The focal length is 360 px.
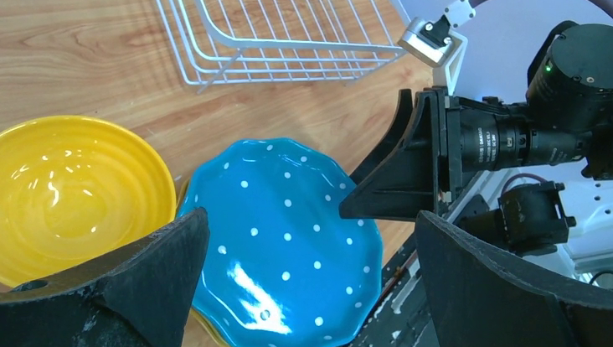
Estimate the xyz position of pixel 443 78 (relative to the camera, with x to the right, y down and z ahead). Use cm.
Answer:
(11.1, -7.7, 29.0)

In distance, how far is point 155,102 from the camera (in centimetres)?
35.8

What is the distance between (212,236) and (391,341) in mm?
248

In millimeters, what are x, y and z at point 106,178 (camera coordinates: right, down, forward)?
(-156, 4, 284)

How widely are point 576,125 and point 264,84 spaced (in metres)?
0.32

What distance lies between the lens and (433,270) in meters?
0.12

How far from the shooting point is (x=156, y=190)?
0.28 m

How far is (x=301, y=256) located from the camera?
0.33 meters

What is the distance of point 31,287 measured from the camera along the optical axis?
0.07 metres

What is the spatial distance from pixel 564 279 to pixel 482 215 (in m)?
0.49

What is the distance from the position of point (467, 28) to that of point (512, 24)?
0.274 ft

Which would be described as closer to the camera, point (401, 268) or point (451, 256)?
point (451, 256)

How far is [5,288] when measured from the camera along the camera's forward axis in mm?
243

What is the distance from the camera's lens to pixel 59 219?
10.21 inches

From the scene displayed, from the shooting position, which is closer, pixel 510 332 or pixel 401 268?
pixel 510 332

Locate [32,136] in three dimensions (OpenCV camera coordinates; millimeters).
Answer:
(-186, -25, 247)

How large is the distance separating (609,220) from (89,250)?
1.747 feet

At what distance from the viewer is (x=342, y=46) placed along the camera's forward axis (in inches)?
15.74

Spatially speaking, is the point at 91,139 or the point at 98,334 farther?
the point at 91,139

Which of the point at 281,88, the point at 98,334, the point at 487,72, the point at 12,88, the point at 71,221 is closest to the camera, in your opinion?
the point at 98,334

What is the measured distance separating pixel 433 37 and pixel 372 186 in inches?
5.11

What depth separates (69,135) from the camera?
0.867ft

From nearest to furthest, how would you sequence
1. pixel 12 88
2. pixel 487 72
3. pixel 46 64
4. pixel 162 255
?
pixel 162 255 < pixel 12 88 < pixel 46 64 < pixel 487 72
